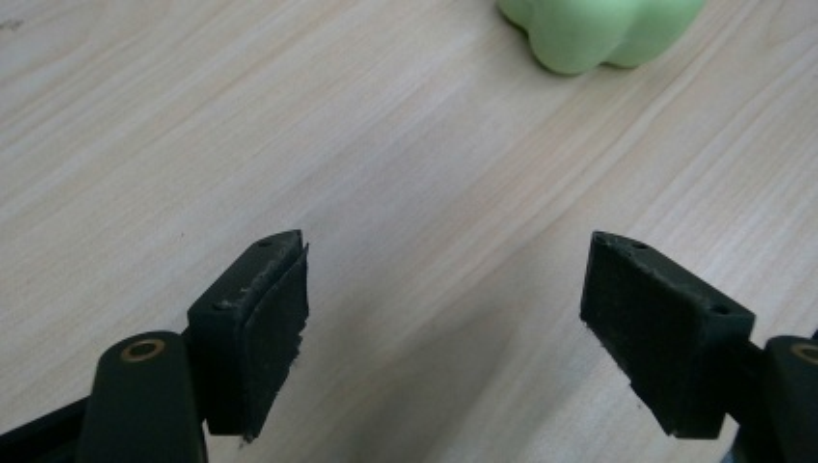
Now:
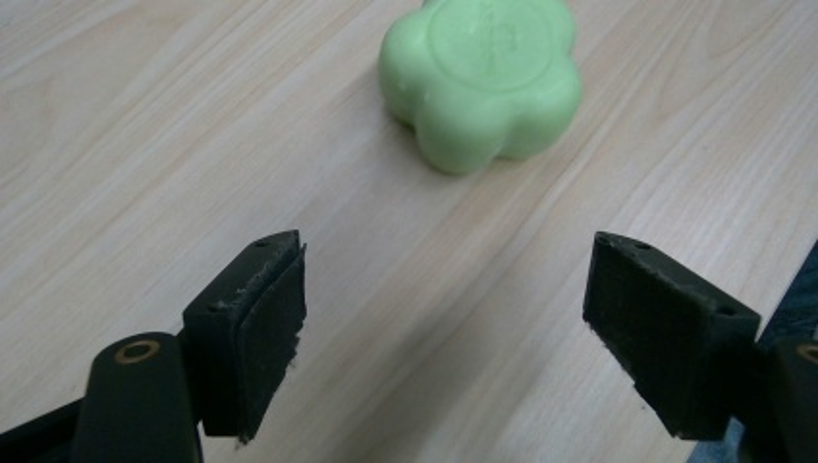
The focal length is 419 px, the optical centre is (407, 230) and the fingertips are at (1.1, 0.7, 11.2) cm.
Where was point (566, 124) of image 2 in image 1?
[689, 22]
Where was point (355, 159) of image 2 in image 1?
[463, 55]
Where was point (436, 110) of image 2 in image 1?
out of view
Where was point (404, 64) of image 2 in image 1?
out of view
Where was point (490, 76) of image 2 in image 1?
out of view
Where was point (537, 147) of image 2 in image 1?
[653, 48]
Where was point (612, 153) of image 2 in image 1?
[717, 75]
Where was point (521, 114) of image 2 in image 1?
[650, 3]
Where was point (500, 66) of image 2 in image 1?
out of view
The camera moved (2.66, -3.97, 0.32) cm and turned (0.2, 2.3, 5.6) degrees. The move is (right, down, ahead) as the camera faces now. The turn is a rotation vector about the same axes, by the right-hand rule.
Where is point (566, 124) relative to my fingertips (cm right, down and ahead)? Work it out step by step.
In image 1: (689, 22)
Lens distortion: small
Without the rotation = (689, 22) rotated by (-0.2, -2.3, -5.6) degrees = (644, 4)
Parallax in y = 4 - 124 = -120 px
Pixels from centre = 4 - 230 = -226 px
Depth = (focal length × move down - pixels from centre × move ahead) / parallax = (419 × (-3.97) - (-226) × 0.32) / (-120) = (-1663.43 - (-72.32)) / (-120) = -1591.11 / (-120) = 13.3 cm
Right of the camera = (x - centre x) × depth / focal length = (566 - 407) × 13.3 / 419 = 5.0 cm
Down from the camera = (y - centre y) × depth / focal length = (124 - 230) × 13.3 / 419 = -3.4 cm
From the fingertips = (right, down, depth) - fingertips = (5.0, -3.4, 13.3) - (1.1, 0.7, 11.2) = (3.9, -4.1, 2.1) cm
Would closing now pinch that exact spot? no
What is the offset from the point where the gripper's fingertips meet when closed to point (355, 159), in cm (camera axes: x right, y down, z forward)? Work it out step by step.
In image 1: (463, 55)
Lens distortion: small
Without the rotation = (463, 55) rotated by (-0.2, -2.3, -5.6) degrees = (429, 54)
Parallax in y = 54 - 159 = -105 px
Pixels from centre = 54 - 230 = -176 px
Depth = (focal length × move down - pixels from centre × move ahead) / parallax = (419 × (-3.97) - (-176) × 0.32) / (-105) = (-1663.43 - (-56.32)) / (-105) = -1607.11 / (-105) = 15.3 cm
Right of the camera = (x - centre x) × depth / focal length = (355 - 407) × 15.3 / 419 = -1.9 cm
Down from the camera = (y - centre y) × depth / focal length = (159 - 230) × 15.3 / 419 = -2.6 cm
From the fingertips = (right, down, depth) - fingertips = (-1.9, -2.6, 15.3) - (1.1, 0.7, 11.2) = (-3.0, -3.3, 4.1) cm
Would closing now pinch that exact spot? no
